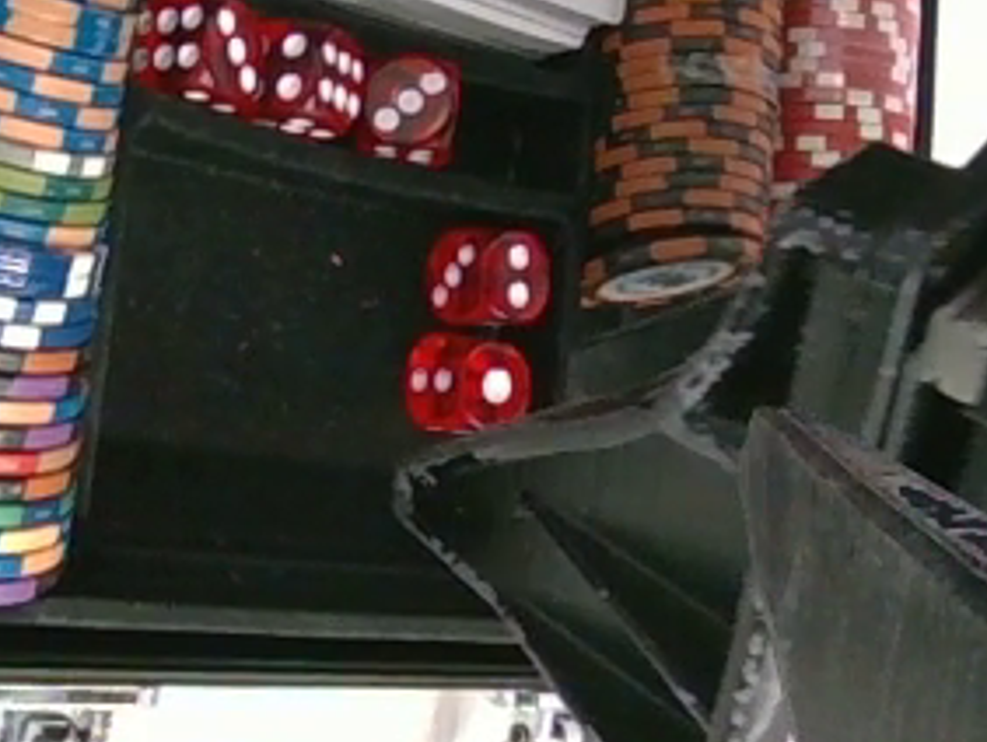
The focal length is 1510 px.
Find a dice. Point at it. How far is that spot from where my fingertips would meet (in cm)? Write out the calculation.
Where the fingertips would meet: at (334, 447), depth: about 14.9 cm
Dice: at (481, 260), depth: about 28.6 cm
Ahead = object depth - fingertip depth = 28.6 - 14.9 = 13.7 cm
Right of the fingertips: about 2.6 cm
Down from the fingertips: about -1.9 cm
Total distance = sqrt(ahead^2 + right^2 + down^2) = sqrt(13.7^2 + 2.6^2 + (-1.9)^2) = 14.1 cm
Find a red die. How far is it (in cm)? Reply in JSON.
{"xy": [411, 89], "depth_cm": 27.3}
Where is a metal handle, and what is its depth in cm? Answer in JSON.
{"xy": [40, 726], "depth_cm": 22.2}
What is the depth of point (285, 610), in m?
0.235
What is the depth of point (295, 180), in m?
0.275
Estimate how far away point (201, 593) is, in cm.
23.3
